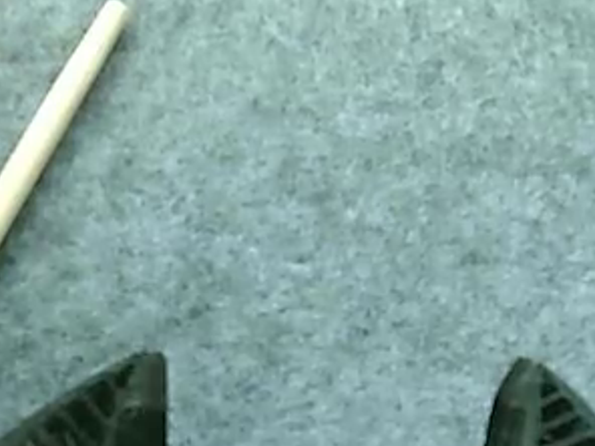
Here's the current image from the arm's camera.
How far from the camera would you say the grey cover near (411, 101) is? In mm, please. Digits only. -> 174
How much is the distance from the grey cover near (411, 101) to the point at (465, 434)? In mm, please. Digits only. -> 62
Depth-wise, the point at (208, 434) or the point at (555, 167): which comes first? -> point at (208, 434)
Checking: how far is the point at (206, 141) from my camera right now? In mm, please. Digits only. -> 162
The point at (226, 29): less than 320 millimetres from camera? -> yes
